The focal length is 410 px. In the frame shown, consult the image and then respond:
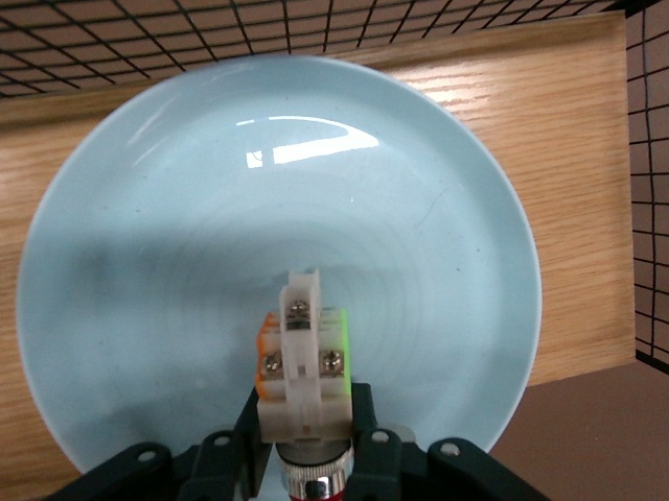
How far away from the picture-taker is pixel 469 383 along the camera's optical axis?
17.3 centimetres

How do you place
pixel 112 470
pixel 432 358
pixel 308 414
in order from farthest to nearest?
pixel 432 358
pixel 308 414
pixel 112 470

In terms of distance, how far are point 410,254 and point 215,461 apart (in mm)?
102

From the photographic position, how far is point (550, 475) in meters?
0.386

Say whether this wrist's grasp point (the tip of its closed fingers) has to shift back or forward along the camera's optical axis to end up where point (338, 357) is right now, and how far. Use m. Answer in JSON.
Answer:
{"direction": "back", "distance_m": 0.034}

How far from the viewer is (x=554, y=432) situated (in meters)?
0.378

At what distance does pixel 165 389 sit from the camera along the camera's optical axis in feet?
0.532

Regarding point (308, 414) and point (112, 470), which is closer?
point (112, 470)

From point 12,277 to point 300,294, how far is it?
0.112 meters

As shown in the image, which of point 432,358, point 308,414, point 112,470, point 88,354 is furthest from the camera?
point 432,358

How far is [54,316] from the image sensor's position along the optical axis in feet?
0.460

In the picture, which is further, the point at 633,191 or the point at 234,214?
the point at 633,191

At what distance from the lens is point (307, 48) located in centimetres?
14.7

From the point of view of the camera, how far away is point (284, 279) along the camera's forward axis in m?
0.161

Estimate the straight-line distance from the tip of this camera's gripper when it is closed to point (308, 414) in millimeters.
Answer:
37

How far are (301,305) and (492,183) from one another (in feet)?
0.276

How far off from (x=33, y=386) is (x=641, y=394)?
0.469 m

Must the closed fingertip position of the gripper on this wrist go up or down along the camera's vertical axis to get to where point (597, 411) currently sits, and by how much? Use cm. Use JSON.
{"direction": "down", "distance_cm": 8.6}

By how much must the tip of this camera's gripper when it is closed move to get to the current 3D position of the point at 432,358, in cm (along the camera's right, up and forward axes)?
(5.1, 1.7, 1.1)

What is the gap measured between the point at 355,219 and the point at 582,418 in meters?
0.355

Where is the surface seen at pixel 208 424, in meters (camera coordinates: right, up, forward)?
(-0.053, -0.070, 0.166)

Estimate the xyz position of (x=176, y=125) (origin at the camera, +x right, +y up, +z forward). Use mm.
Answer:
(-56, 45, 141)

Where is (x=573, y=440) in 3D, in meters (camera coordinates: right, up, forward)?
(0.224, -0.177, 0.382)

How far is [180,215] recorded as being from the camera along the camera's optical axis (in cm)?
15.2

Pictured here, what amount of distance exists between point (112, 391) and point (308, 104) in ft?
0.434

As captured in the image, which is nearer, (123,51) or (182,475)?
(182,475)

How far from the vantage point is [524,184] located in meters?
0.169
